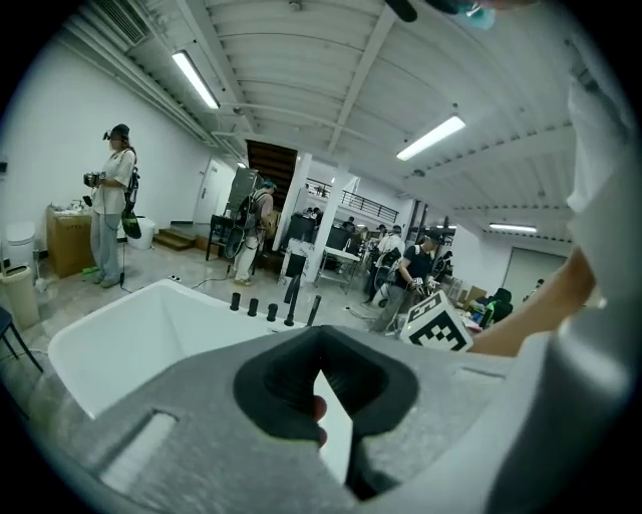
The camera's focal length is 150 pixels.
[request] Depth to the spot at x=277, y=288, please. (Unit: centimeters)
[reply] 247.1 centimeters
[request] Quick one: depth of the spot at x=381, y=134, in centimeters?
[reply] 202.5 centimeters
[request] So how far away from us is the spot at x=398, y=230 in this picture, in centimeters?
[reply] 283.0 centimeters
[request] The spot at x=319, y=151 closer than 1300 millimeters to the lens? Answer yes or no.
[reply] no
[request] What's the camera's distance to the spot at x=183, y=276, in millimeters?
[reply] 1745 millimeters
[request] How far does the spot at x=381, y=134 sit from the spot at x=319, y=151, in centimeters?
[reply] 131.8 centimeters
